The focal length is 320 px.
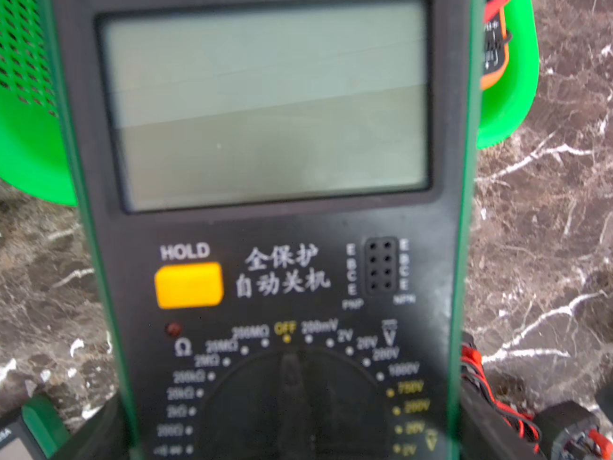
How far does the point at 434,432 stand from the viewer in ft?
0.23

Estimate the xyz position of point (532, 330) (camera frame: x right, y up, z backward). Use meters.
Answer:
(0.246, -0.102, -0.361)

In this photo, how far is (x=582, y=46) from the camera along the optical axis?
0.38 metres

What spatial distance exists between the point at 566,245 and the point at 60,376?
513 mm

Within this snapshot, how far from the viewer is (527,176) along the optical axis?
1.183ft

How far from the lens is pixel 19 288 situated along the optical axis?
23.9 cm

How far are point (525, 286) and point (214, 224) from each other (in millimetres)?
400

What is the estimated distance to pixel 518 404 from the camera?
355 mm

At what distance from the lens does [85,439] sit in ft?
0.22

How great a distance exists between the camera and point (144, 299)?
0.06m

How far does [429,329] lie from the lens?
0.206ft

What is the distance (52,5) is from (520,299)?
426 millimetres

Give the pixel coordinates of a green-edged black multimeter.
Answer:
(266, 222)

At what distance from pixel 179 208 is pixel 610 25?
57.8cm

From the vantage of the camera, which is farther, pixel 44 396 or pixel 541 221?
pixel 541 221

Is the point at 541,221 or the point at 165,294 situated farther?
the point at 541,221

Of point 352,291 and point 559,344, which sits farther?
point 559,344

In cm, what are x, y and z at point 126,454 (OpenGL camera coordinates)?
(-4.4, -5.1, -7.8)
